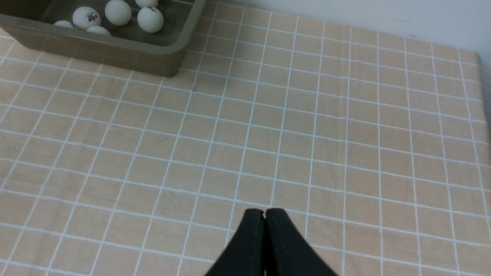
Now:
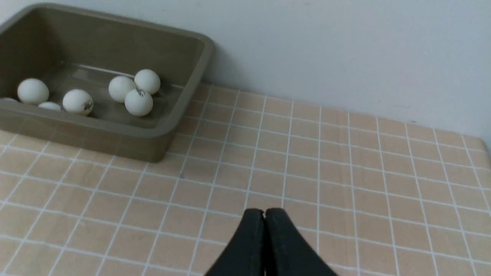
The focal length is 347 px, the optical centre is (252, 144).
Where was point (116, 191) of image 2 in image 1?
[137, 102]
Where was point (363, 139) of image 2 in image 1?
[362, 54]
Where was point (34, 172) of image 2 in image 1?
[64, 86]
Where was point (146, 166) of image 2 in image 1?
[162, 80]
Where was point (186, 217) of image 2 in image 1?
[200, 124]
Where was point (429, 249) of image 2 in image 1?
[410, 150]
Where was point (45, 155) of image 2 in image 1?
[71, 70]
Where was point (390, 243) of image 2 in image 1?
[376, 146]
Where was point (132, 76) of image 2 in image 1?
out of view
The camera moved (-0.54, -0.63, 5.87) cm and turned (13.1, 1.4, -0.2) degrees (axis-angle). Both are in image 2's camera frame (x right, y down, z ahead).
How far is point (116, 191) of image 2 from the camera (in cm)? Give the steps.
Same point in image 1: (137, 102)
Lens distortion: small
Without the rotation = (137, 102) rotated by (-13.1, -1.4, 0.2) degrees = (128, 181)
Disparity in x = 128 - 116 = 12 px
Pixels from centre = 128 - 252 = -124 px
Depth = (focal length × move right - pixels from centre × move ahead) / disparity = (347 × (-0.54) - (-124) × 5.87) / 12 = (-187.38 - (-727.88)) / 12 = 540.5 / 12 = 45.0 cm
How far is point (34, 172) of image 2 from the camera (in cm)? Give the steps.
Same point in image 1: (64, 86)
Lens distortion: small
Without the rotation = (64, 86) rotated by (-13.1, -1.4, 0.2) degrees = (55, 165)
Disparity in x = 55 - 34 = 21 px
Pixels from centre = 55 - 252 = -197 px
Depth = (focal length × move right - pixels from centre × move ahead) / disparity = (347 × (-0.54) - (-197) × 5.87) / 21 = (-187.38 - (-1156.39)) / 21 = 969.01 / 21 = 46.1 cm
